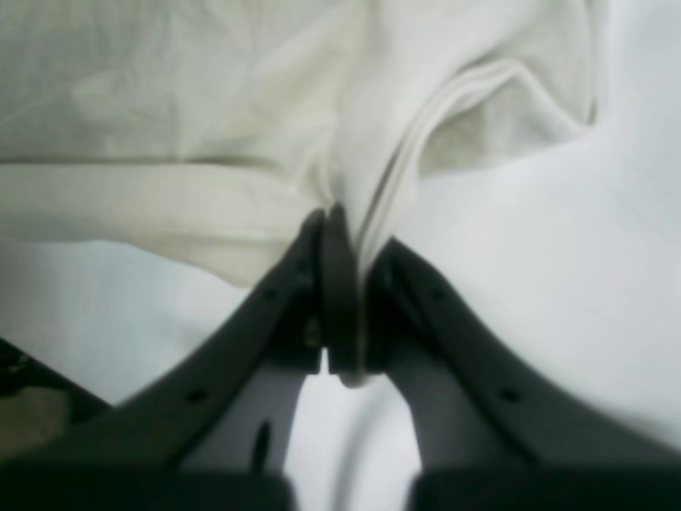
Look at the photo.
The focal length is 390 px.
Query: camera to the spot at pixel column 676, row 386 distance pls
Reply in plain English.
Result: 11.9 cm from the camera.
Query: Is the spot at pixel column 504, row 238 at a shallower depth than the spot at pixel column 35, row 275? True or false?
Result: true
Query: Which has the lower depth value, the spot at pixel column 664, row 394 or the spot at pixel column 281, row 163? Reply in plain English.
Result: The spot at pixel column 664, row 394 is nearer the lens.
